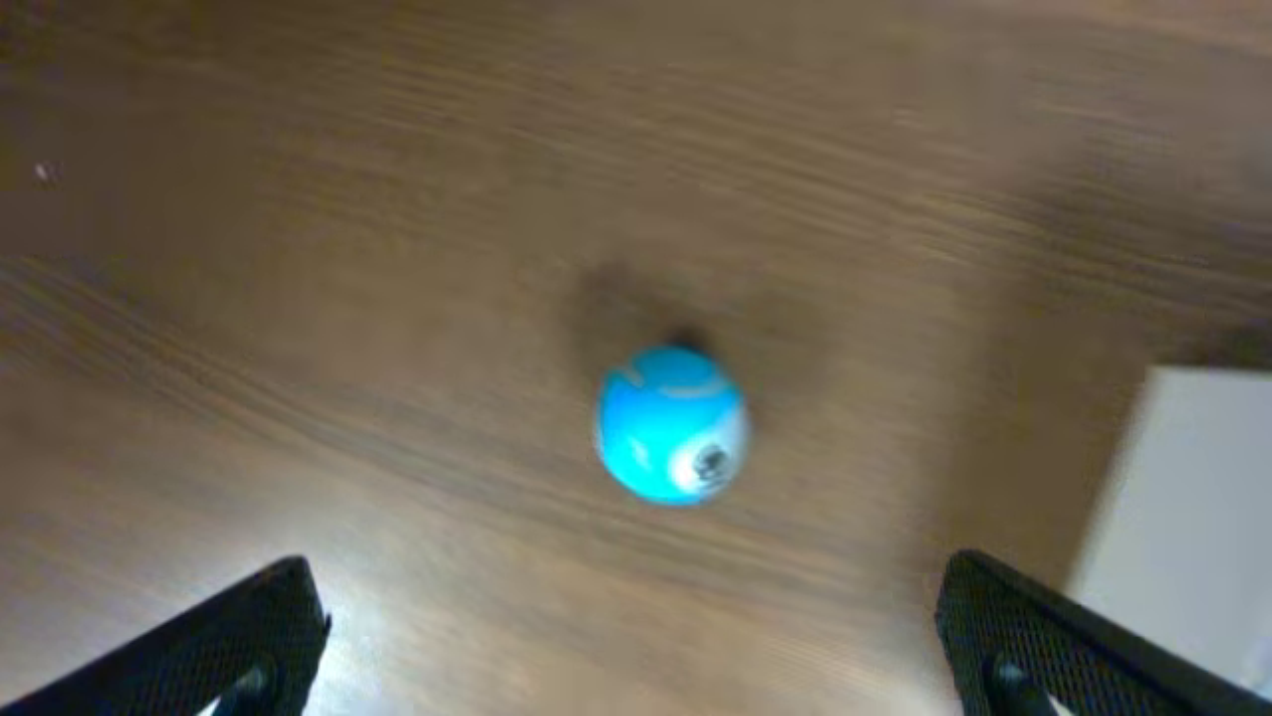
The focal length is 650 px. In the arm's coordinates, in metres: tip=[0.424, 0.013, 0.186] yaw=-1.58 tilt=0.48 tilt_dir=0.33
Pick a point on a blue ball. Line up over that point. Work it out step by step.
Blue ball: at (672, 422)
Where the gripper would land: (702, 451)
Error right in the image: about -0.011 m
Error up in the image: about 0.011 m
Image right, in the arm's axes = (cos(yaw), sin(yaw)) = (cos(-1.58), sin(-1.58)) = (-0.009, -1.000)
Image up, in the arm's axes = (-sin(yaw), cos(yaw)) = (1.000, -0.009)
Move = error right * image right + error up * image up = -0.011 * (-0.009, -1.000) + 0.011 * (1.000, -0.009) = (0.011, 0.011) m
New position = tip + move = (0.424, 0.013) + (0.011, 0.011) = (0.435, 0.024) m
Distance to move = sqrt(0.011^2 + 0.011^2) = 0.016 m
Lined up to begin with (within 0.02 m)? 0.016 < 0.02, so yes
